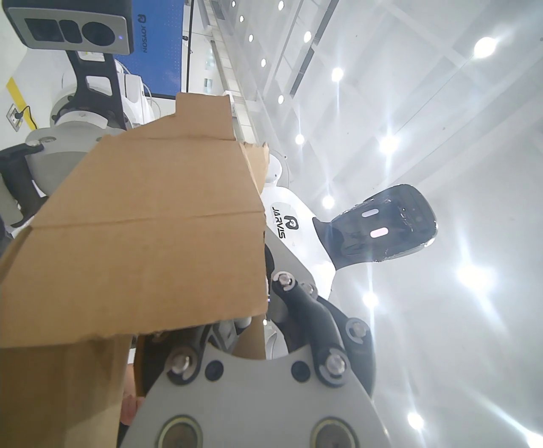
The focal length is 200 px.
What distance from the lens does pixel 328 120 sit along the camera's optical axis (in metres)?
4.491

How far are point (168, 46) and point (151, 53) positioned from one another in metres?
0.230

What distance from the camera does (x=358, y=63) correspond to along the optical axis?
3.801 metres

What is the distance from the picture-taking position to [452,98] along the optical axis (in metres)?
2.719

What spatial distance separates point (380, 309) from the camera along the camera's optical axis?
12.600 feet

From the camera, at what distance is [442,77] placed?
9.098 feet

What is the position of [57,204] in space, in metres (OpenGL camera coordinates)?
(-0.075, 0.009, -0.071)

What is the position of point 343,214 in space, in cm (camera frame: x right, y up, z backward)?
(21.5, 3.3, -51.7)

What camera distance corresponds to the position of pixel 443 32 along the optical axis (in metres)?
2.543

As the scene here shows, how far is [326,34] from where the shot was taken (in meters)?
4.168

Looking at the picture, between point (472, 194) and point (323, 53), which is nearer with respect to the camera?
point (472, 194)

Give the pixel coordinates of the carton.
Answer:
(149, 236)

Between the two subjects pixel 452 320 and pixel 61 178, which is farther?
pixel 452 320

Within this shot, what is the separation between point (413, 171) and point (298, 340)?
4.280 metres

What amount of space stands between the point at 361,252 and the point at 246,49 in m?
7.604

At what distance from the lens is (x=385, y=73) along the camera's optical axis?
135.59 inches

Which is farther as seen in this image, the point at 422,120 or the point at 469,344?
the point at 422,120

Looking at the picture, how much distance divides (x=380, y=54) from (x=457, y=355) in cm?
510.9
